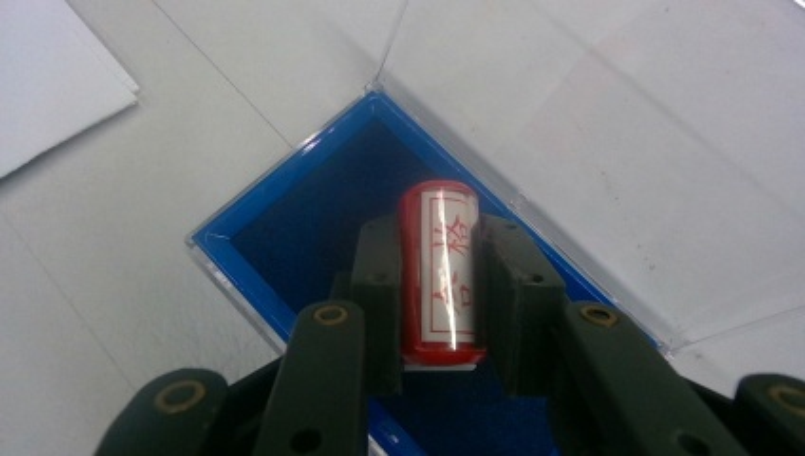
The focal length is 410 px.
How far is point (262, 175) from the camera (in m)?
0.14
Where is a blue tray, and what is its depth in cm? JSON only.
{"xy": [278, 242], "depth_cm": 13.2}
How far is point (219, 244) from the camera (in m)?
0.13
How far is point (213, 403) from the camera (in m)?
0.06
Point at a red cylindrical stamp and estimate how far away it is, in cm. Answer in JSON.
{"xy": [437, 211], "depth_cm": 10.0}
